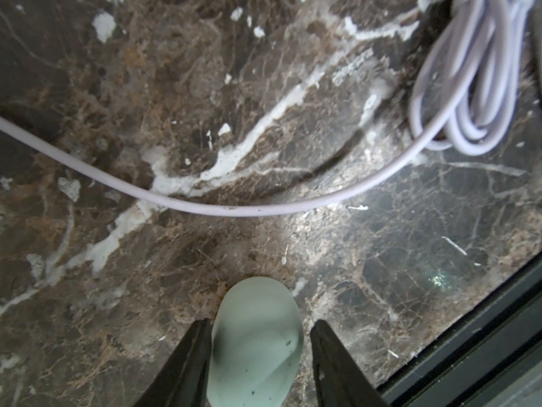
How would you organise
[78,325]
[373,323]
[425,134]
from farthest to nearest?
[373,323] > [78,325] > [425,134]

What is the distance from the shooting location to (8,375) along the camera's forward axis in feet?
0.356

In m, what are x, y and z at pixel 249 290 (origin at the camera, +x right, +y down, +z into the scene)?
(-0.010, 0.038, 0.105)

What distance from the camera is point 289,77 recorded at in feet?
0.321

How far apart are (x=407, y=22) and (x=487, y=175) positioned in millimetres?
81

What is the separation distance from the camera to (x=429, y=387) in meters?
0.145

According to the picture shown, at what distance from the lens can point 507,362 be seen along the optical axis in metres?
0.148

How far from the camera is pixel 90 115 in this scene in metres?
0.090

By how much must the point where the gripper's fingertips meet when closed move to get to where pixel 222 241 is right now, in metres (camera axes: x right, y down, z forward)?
(-0.019, -0.033, 0.014)

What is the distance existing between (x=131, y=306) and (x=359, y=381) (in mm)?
104

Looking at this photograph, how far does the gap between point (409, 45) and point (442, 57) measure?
0.051 feet

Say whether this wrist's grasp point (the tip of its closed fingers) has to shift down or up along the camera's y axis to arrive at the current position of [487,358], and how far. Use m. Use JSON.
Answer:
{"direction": "down", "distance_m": 0.037}

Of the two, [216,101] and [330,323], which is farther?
[330,323]

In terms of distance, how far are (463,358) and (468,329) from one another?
1.9 centimetres

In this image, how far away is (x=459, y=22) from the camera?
91mm

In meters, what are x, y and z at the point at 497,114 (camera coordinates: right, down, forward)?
(0.093, -0.035, 0.099)

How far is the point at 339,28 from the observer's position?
9.6 cm

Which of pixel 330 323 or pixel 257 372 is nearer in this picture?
pixel 257 372

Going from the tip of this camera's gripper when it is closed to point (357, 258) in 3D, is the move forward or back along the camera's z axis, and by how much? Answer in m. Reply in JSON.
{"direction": "forward", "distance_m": 0.026}

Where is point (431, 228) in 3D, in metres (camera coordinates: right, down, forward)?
(0.083, 0.012, 0.123)

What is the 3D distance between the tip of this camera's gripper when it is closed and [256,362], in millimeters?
10

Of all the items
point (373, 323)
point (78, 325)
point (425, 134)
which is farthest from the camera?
point (373, 323)

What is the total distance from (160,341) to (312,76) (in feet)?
0.463

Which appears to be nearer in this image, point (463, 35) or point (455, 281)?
point (463, 35)

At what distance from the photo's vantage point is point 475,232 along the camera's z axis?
127mm

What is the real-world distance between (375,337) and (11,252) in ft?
0.616

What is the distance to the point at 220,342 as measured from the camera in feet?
0.313
